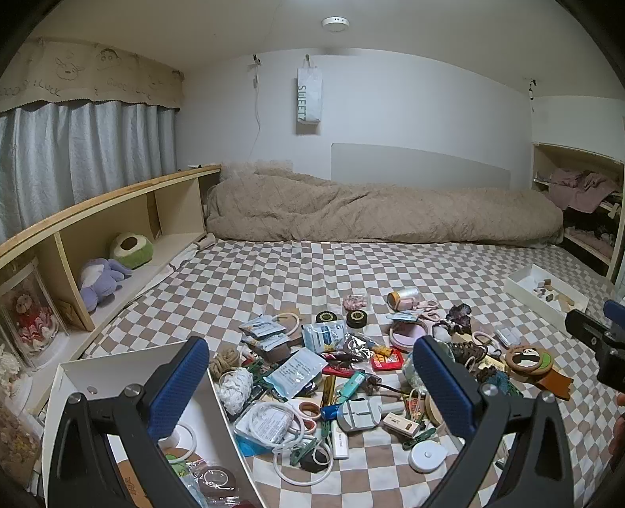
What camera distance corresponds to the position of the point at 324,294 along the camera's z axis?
0.65 meters

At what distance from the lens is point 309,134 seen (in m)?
1.14

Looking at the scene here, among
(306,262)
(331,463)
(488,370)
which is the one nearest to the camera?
(331,463)

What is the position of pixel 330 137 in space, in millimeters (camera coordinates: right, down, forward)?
(94, -596, 1146)

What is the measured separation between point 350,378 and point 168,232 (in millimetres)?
1022

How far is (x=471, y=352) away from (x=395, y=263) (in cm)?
47.9

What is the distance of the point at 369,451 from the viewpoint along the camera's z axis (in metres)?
0.25

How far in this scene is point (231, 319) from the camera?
539 millimetres

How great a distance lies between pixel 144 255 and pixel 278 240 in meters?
0.53

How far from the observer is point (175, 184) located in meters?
0.92

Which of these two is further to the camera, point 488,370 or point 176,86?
point 176,86

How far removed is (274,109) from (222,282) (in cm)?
93.4

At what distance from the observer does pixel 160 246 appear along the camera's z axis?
86.9cm

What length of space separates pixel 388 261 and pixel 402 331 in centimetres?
37.1

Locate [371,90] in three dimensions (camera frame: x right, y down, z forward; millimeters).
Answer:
(306, -853, 1028)

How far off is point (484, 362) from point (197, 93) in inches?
64.86

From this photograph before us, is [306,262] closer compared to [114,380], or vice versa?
[114,380]

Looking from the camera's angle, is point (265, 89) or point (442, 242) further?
point (265, 89)

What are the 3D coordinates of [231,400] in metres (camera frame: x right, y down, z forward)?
(-0.117, 0.209, 0.291)

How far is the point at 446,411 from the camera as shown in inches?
2.68

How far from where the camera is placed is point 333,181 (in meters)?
1.16

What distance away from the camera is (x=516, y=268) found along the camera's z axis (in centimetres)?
74.0

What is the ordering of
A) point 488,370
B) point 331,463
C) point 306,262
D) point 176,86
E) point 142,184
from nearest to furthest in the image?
point 331,463 < point 488,370 < point 142,184 < point 306,262 < point 176,86
